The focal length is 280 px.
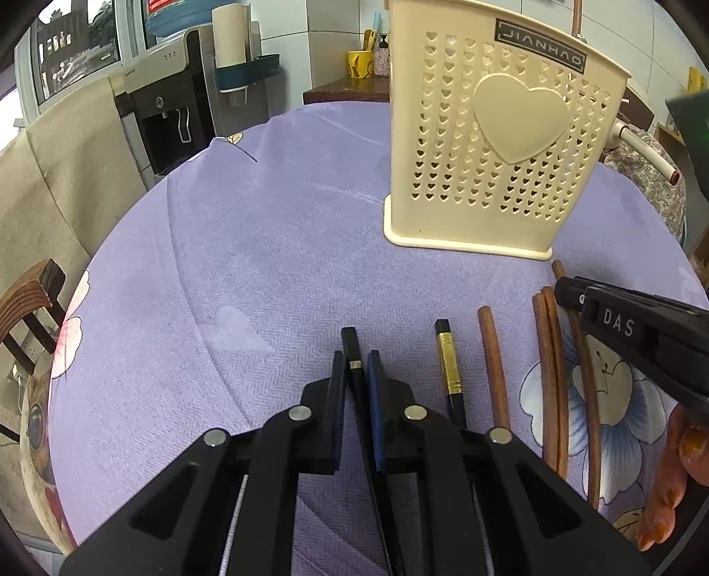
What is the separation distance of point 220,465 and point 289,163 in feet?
0.895

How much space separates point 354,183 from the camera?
232 millimetres

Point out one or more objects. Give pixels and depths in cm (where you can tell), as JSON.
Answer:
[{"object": "wooden chair", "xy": [30, 307]}, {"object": "black chopstick", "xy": [351, 341], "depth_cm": 13.3}, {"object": "water dispenser", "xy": [165, 113]}, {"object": "purple tablecloth", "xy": [265, 266], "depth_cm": 17.0}, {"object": "gold-banded chopstick", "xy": [449, 357], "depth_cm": 12.4}]

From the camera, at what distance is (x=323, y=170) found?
25.0 centimetres

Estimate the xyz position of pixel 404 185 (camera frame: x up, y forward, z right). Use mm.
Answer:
(59, 150, 28)

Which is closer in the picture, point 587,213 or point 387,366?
point 387,366

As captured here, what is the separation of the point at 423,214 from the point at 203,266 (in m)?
0.150

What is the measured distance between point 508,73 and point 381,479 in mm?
187

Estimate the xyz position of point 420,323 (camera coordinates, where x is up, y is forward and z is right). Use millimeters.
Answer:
(-18, 143, 34)

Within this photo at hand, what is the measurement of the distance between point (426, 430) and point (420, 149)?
0.128 meters

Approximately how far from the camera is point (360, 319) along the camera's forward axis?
145 millimetres

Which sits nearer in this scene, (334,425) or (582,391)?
(334,425)

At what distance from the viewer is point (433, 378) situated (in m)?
0.123

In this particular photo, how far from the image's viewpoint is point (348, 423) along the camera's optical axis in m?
0.108

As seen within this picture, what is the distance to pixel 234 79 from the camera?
45.7cm

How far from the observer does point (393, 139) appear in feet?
0.436

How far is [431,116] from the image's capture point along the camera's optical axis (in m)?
0.113

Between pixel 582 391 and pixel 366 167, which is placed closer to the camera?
pixel 582 391
